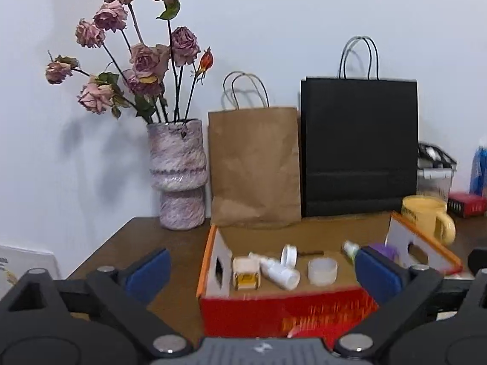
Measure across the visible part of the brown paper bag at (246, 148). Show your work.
Actual size ≈ 20.6 cm
Opposite edges: (209, 150), (298, 146)
Apparent size = √((298 − 209)² + (150 − 146)²) = 89 px
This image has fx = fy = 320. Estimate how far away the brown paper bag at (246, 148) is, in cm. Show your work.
Depth = focal length × actual size / apparent size = 320 × 20.6 / 89 = 74.1 cm
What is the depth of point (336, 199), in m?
0.665
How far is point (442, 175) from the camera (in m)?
0.650
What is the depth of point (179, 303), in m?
0.414
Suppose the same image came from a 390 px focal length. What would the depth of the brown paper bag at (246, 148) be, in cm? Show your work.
Depth = focal length × actual size / apparent size = 390 × 20.6 / 89 = 90.3 cm
